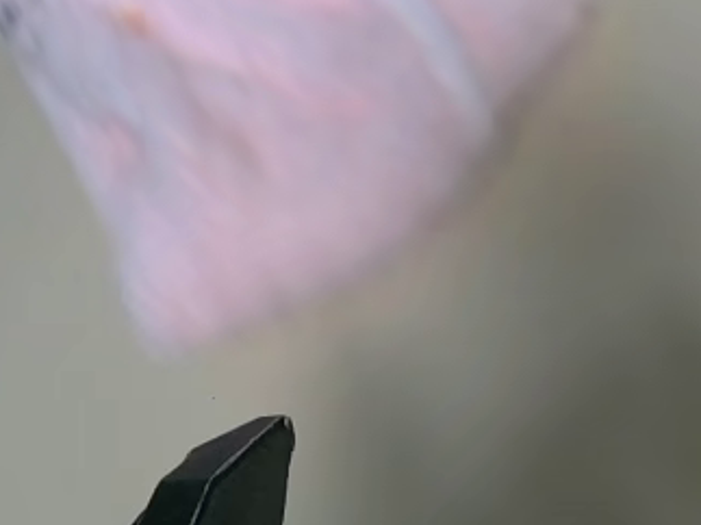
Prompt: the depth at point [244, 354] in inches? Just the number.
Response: 8.3

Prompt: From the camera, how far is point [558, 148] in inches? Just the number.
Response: 8.1

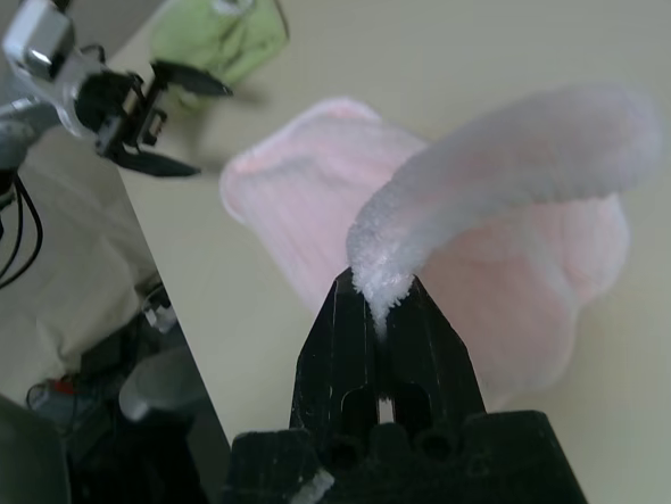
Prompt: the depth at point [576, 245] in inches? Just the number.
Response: 10.5

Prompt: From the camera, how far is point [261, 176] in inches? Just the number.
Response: 15.2

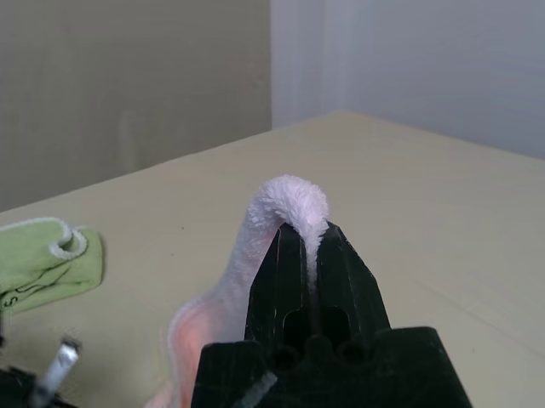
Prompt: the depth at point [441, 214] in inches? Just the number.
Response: 22.5

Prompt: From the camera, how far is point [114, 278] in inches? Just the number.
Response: 16.7

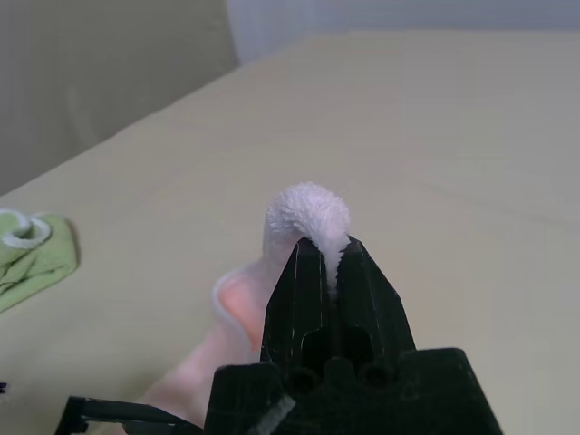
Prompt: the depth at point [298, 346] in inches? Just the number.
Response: 3.0

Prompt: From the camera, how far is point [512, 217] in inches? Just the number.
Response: 15.9

